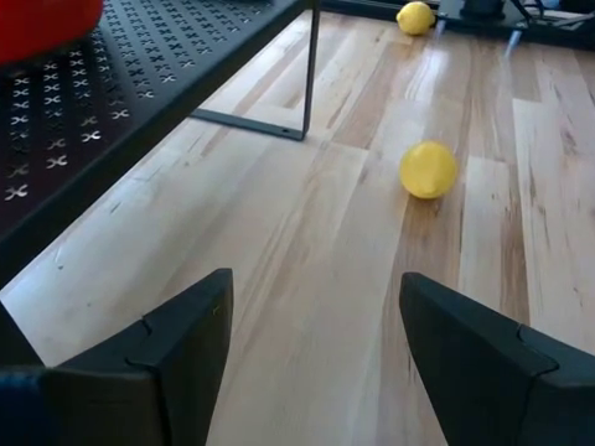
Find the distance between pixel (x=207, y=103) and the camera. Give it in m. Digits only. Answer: 0.435
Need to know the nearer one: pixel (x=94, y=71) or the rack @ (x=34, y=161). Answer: rack @ (x=34, y=161)
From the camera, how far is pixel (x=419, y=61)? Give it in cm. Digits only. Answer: 53.6
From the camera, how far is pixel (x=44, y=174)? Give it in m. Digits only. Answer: 0.124
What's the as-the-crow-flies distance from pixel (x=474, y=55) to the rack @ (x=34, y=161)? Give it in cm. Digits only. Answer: 57.7
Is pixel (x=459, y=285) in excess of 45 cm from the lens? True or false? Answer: false
